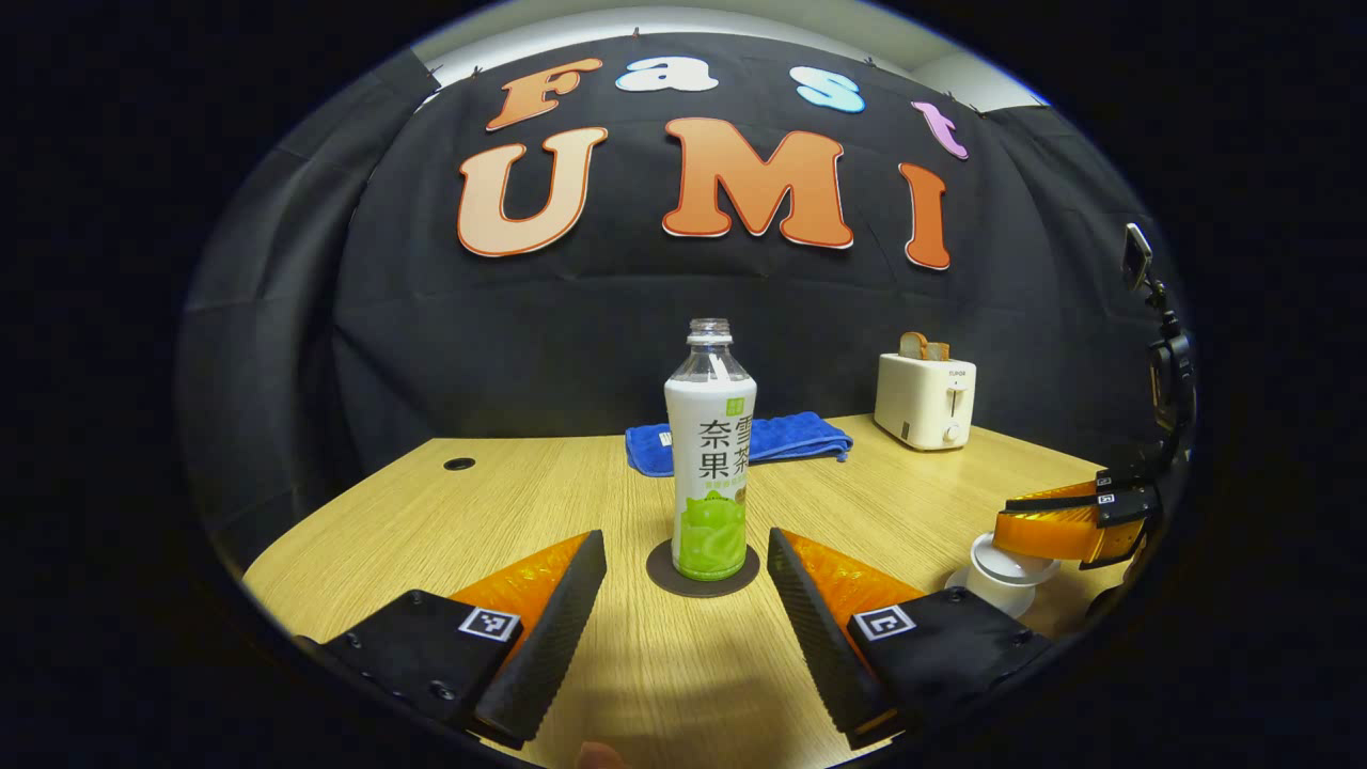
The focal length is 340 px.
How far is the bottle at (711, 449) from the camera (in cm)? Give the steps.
True size ≈ 4.6 cm
Endpoints: (672, 449), (749, 449)
Size in pixels = 749 - 672 = 77 px
Depth = focal length · true size / size in pixels = 340 · 4.6 / 77 = 20.3 cm
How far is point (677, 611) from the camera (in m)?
0.19
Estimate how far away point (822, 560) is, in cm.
10.8
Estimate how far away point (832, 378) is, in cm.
62.4
